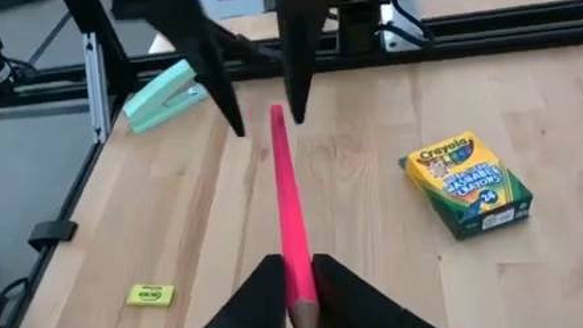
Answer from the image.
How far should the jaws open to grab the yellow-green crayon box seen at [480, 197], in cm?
10.2
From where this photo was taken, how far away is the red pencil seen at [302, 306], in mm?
90
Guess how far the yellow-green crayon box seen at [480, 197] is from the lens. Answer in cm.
38.8
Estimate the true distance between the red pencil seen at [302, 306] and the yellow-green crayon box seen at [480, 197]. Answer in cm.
35.7
